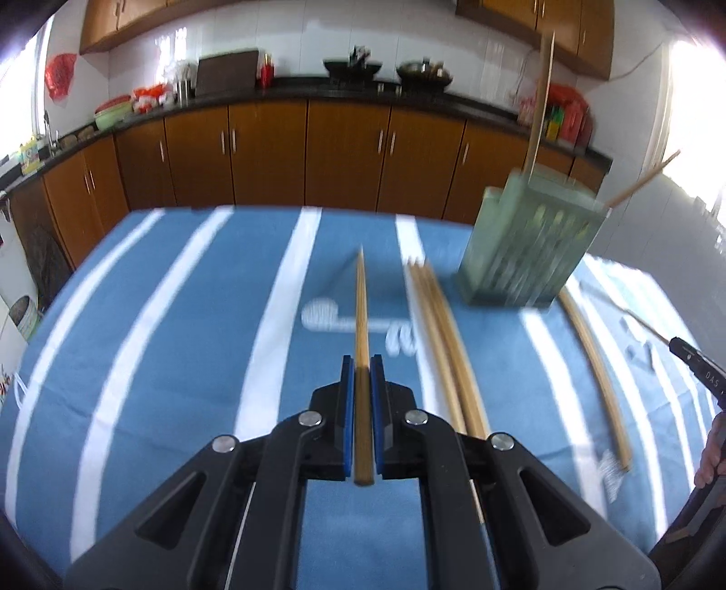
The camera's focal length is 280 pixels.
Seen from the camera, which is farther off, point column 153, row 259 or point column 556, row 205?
point column 153, row 259

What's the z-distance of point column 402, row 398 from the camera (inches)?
around 3.5 inches

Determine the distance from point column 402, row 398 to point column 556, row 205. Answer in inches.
around 8.4 inches

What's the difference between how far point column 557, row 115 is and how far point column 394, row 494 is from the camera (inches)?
around 45.0 inches

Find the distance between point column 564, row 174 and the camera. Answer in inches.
around 49.8 inches

